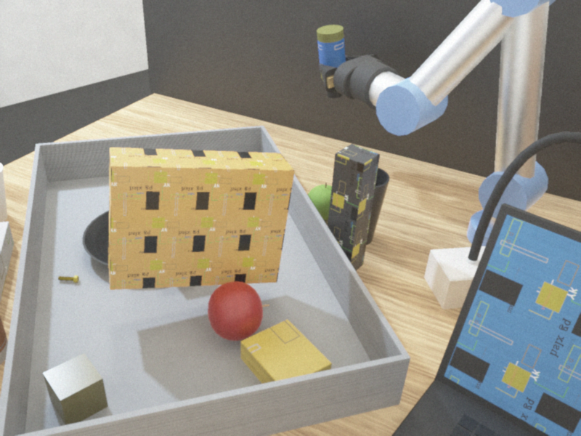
For point <547, 114> and the block at <75, 389>, whose distance to the camera is larger? Format: JSON -> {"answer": "point <547, 114>"}
Next: the bottle at <331, 49> or the box at <282, 354>, which is closer to the camera? Format: JSON -> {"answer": "box"}
At what distance from the camera does point <393, 155> appear (mm)? Format: JSON -> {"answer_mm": 1157}
Can you see whether point <383, 5> or point <317, 129> is farther from the camera? Format: JSON -> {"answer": "point <317, 129>"}
In this picture, how far from the camera is point <403, 108> (mm)? Format: JSON -> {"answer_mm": 807}
Straight-line distance, the box at <282, 354> to the block at <75, 389> (mm)? Format: JSON -> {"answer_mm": 221}
What's the distance to point <273, 161> from the camera position (mm)? Format: JSON -> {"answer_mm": 677}
